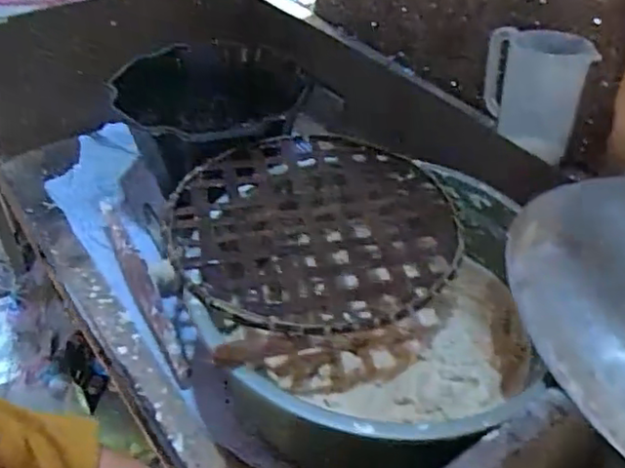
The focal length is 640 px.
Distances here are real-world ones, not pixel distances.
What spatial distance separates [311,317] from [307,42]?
671 millimetres

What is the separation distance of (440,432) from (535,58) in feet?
1.894

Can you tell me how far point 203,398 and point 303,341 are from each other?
19.3cm

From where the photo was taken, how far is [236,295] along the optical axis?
0.633m

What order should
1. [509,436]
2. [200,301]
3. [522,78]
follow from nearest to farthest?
1. [509,436]
2. [200,301]
3. [522,78]

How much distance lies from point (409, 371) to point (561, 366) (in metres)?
0.179

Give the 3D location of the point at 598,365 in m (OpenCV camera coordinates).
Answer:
(0.242, 0.111, 0.538)

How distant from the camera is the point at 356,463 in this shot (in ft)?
2.174

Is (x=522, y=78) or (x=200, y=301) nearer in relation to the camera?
(x=200, y=301)

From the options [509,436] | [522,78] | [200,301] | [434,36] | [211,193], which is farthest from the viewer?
[434,36]

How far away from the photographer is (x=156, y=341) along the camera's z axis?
2.644ft

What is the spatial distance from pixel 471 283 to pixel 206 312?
13.67 inches

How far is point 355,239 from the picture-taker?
28.55 inches

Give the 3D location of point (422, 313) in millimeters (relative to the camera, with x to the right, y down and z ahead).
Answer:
(128, 92, 738)

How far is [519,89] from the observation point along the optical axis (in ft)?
3.107

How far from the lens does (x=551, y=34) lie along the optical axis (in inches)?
35.57

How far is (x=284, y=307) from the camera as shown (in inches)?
24.52

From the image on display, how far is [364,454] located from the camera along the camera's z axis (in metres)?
0.662

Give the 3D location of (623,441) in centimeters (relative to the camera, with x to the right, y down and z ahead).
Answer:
(25.7, 17.1, 52.5)

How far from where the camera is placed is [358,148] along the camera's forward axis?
0.853 meters

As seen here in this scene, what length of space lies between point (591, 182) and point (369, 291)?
30.1 cm

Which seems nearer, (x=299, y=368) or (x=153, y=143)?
(x=299, y=368)
